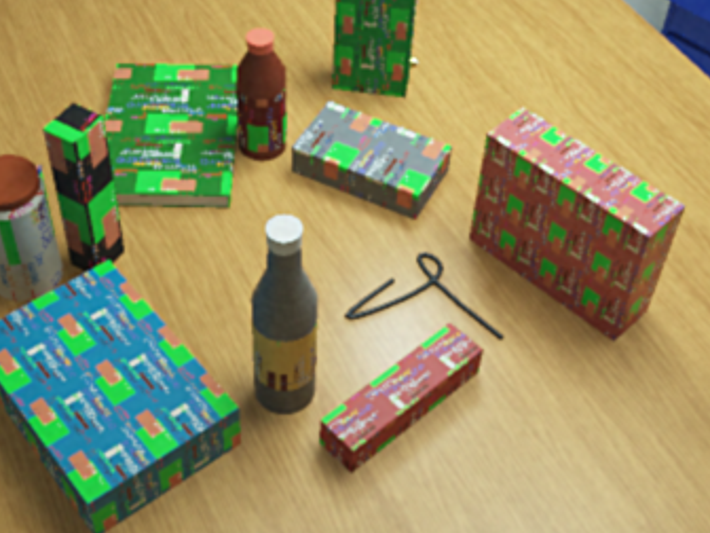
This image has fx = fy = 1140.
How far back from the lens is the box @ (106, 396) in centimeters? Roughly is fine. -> 103
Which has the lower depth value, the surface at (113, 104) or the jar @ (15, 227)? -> jar @ (15, 227)
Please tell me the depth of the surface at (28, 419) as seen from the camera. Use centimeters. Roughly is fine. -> 101
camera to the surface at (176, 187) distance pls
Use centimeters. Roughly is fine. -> 127
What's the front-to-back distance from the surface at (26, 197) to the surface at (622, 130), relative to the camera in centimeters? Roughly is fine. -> 31
